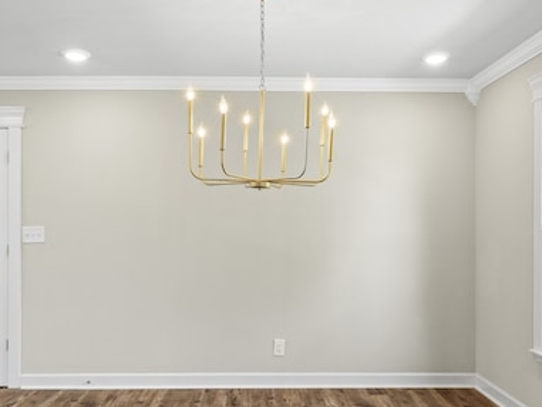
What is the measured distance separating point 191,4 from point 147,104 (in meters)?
1.51

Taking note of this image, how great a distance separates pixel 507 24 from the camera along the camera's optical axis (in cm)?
305

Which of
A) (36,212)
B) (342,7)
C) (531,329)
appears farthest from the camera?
(36,212)

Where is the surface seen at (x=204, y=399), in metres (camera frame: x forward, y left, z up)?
(3.73, 0.50, -1.46)

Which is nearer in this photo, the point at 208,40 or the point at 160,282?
the point at 208,40

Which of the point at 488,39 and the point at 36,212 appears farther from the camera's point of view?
the point at 36,212

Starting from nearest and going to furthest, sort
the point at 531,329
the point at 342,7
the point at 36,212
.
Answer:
1. the point at 342,7
2. the point at 531,329
3. the point at 36,212

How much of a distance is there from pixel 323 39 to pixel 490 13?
3.12 ft

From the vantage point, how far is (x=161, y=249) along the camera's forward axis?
4.05m

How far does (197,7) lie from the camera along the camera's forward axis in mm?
2768

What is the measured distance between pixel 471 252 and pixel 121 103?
3061 millimetres

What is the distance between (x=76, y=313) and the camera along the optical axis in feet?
13.1

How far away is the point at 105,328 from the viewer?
13.1ft

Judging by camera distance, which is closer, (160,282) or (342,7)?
(342,7)

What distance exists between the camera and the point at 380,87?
4.15m

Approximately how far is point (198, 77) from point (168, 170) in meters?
0.77

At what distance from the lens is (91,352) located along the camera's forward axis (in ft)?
13.1

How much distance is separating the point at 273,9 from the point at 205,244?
194 centimetres

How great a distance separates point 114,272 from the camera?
13.2 feet

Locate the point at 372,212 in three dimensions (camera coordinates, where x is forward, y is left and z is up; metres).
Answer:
(4.12, -0.81, -0.08)

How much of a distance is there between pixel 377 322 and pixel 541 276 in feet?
4.30

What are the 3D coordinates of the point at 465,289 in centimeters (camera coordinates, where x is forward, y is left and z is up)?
(412, -157, -70)

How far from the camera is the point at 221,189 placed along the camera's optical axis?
161 inches
